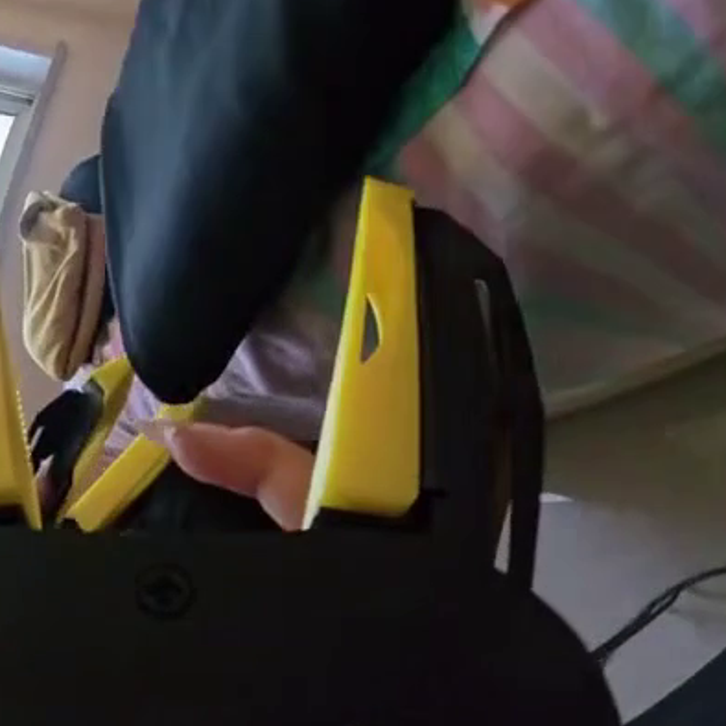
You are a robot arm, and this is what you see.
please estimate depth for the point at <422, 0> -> 0.15 m
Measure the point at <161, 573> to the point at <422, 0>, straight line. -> 0.17 m
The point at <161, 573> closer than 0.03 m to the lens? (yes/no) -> no
